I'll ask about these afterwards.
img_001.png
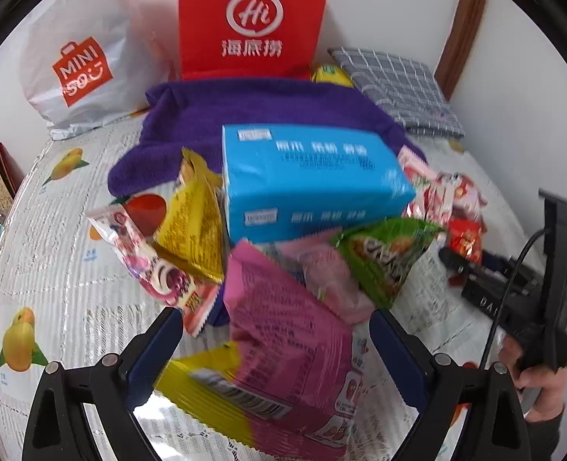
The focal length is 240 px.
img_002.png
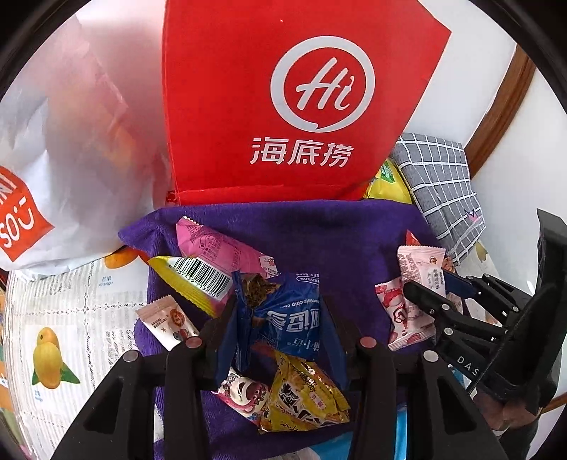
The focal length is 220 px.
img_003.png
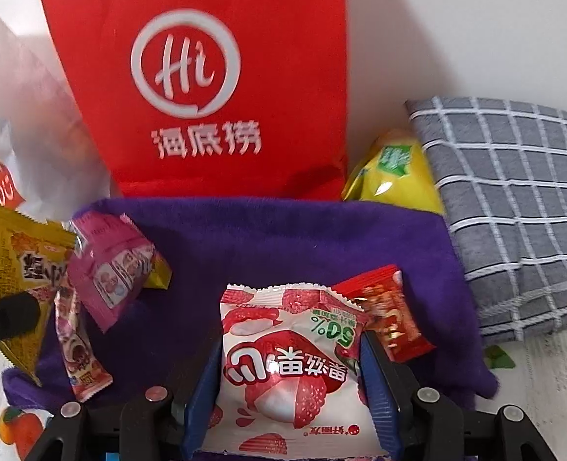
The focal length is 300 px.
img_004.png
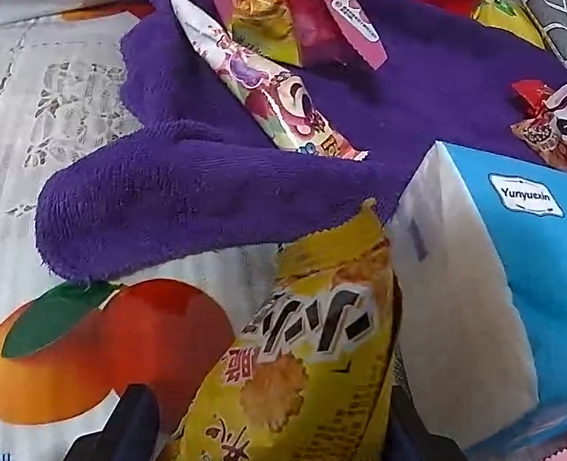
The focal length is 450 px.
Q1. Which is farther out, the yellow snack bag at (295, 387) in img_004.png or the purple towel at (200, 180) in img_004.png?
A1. the purple towel

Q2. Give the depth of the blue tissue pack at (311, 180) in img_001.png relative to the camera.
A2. approximately 15.7 cm

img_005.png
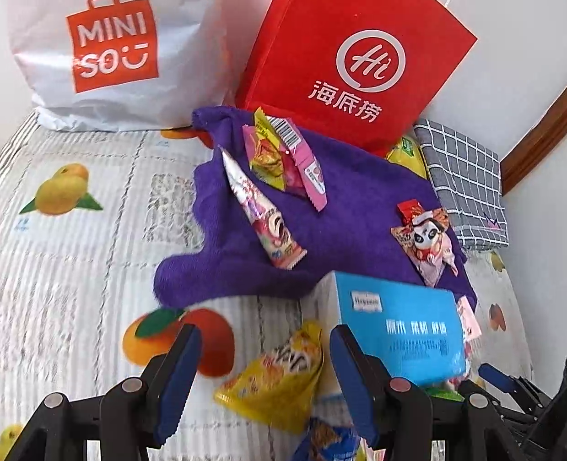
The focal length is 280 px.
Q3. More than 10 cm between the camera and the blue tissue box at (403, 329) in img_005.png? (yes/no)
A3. yes

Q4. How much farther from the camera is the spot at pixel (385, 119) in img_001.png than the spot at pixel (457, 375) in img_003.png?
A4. 17.3 cm

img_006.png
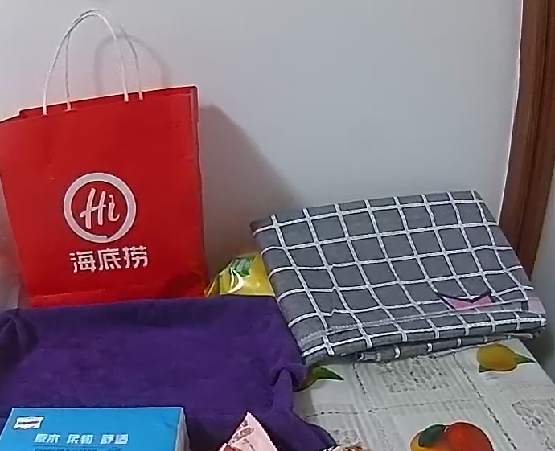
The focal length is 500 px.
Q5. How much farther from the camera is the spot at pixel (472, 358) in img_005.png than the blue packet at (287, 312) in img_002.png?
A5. 18.7 cm

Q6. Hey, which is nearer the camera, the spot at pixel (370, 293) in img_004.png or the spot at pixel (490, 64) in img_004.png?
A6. the spot at pixel (370, 293) in img_004.png

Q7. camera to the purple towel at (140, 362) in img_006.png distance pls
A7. approximately 51.1 cm

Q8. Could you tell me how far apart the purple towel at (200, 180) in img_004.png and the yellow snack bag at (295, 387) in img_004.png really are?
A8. approximately 7.0 cm

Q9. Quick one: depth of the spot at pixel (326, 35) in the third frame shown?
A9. approximately 16.1 cm

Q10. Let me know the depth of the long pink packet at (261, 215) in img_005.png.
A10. approximately 23.6 cm

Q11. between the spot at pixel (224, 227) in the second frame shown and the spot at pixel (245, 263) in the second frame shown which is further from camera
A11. the spot at pixel (224, 227) in the second frame shown

